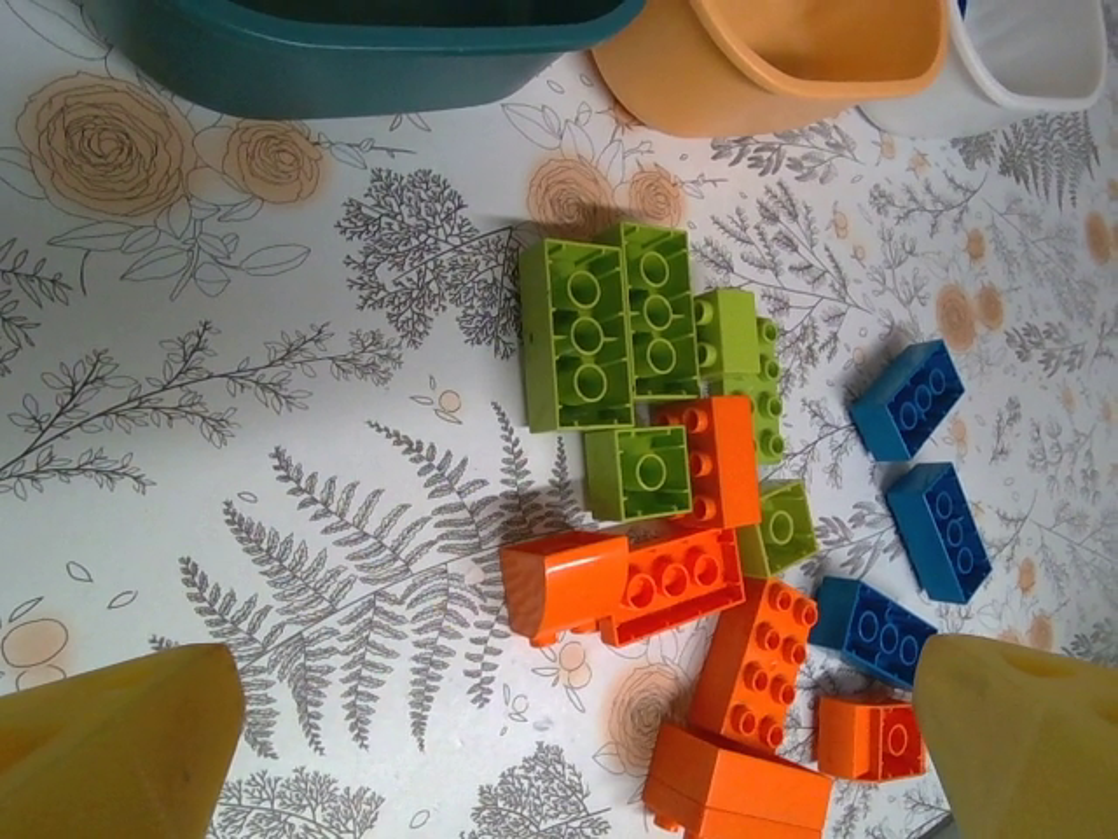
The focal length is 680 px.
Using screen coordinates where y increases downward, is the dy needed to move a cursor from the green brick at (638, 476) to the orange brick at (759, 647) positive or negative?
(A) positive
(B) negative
A
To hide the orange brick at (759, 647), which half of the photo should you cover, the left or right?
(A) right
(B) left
A
